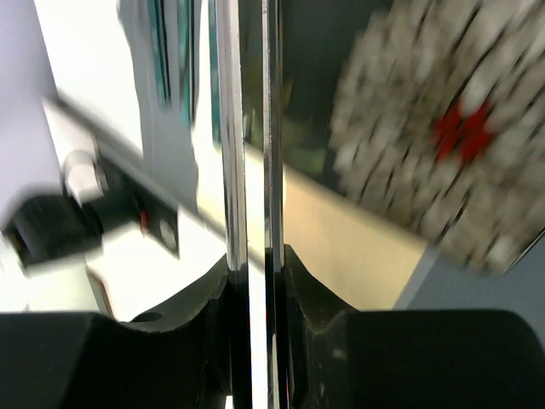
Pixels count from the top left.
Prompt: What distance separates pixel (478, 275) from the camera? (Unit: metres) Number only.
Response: 0.183

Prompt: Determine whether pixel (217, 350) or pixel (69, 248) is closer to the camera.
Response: pixel (217, 350)

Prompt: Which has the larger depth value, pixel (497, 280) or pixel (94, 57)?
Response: pixel (94, 57)

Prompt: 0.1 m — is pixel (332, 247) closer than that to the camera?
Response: No.

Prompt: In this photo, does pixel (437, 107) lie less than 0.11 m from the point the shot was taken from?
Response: No.

